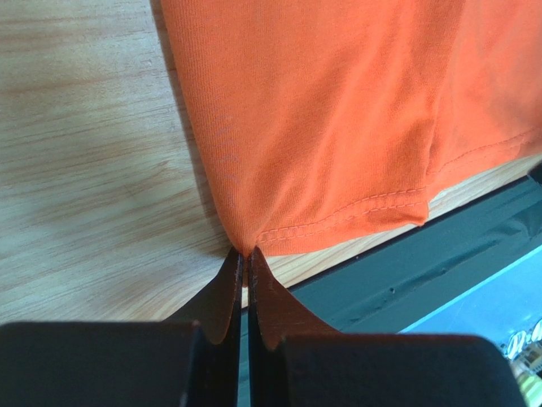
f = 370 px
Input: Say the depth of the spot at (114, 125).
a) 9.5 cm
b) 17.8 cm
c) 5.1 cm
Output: a)
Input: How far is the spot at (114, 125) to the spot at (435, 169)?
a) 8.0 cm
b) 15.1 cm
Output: b)
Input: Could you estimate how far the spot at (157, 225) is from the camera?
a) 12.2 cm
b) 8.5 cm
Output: a)
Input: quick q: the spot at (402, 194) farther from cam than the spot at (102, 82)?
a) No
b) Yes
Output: b)
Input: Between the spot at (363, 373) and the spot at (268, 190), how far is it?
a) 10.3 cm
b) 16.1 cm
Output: a)
